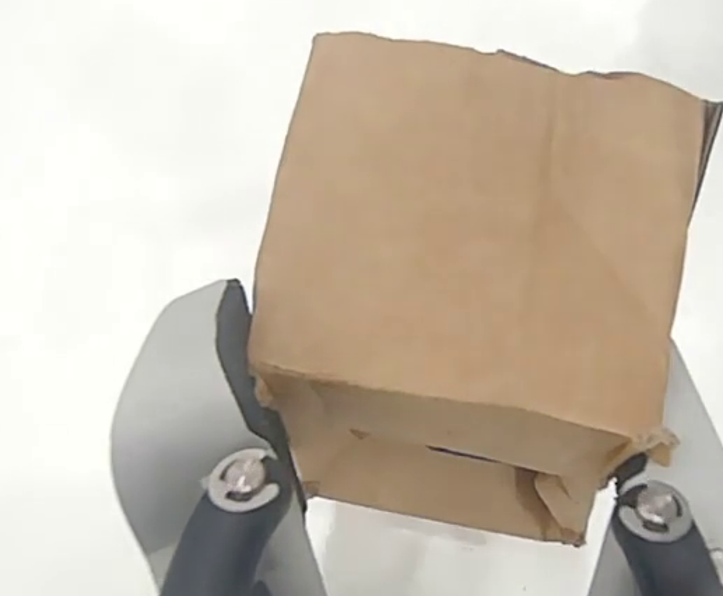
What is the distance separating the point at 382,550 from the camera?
215 mm

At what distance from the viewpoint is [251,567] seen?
0.270ft

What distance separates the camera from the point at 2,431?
241mm

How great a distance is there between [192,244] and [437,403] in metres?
0.195

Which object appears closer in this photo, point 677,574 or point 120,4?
point 677,574

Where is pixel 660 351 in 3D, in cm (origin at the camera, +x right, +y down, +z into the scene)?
(4.7, 0.8, 10.1)

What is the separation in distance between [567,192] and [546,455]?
46 mm

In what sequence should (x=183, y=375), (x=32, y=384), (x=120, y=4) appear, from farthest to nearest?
1. (x=120, y=4)
2. (x=32, y=384)
3. (x=183, y=375)

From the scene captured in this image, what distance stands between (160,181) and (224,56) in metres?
0.072

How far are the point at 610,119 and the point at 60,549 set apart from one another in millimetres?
207

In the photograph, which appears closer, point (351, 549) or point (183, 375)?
point (183, 375)

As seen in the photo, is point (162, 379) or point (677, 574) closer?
point (677, 574)

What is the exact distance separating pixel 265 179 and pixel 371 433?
0.635ft

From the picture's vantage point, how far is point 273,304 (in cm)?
11.0

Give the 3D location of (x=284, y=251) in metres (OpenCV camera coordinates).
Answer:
(-0.013, -0.008, 0.117)

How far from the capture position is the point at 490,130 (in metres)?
0.125

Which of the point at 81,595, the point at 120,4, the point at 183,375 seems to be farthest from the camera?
the point at 120,4

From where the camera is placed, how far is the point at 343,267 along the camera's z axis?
113 millimetres

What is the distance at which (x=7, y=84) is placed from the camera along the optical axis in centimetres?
31.8

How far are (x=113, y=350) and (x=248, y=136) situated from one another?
0.107 metres

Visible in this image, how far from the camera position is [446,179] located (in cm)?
12.1

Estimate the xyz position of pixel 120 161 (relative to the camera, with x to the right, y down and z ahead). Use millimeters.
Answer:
(-99, -56, 295)

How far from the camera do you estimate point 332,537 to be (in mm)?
218
